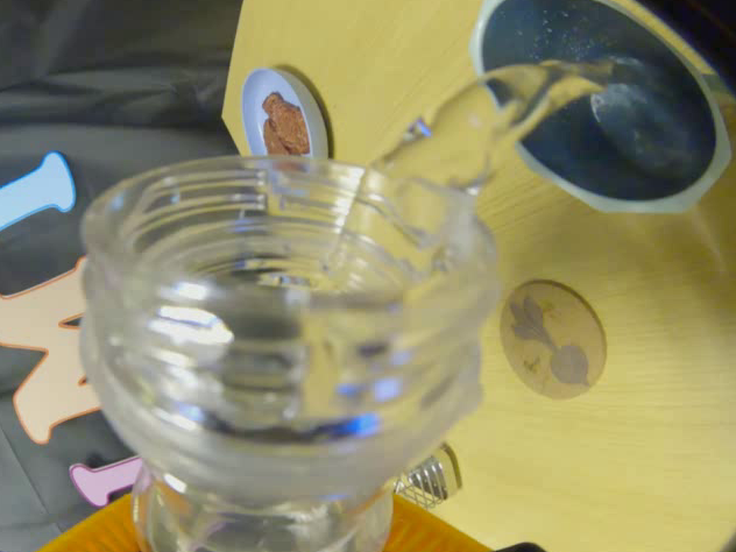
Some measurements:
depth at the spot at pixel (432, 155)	26 centimetres
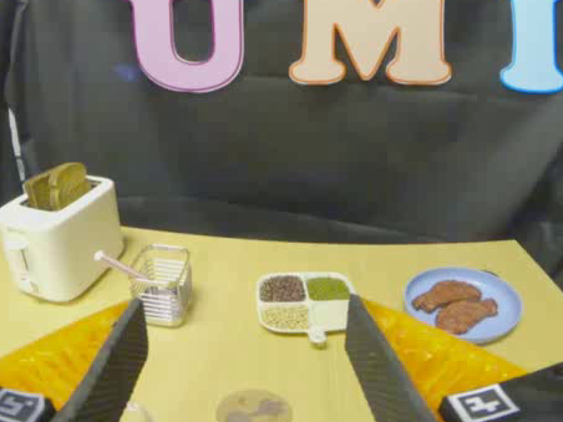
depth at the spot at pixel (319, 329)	52 centimetres
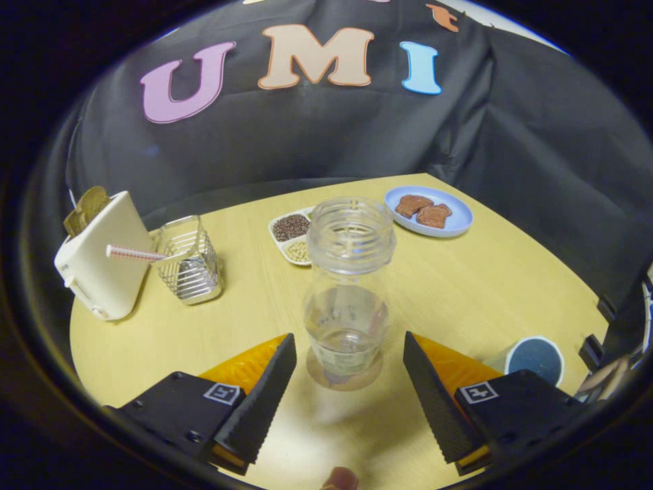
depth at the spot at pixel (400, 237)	37 centimetres
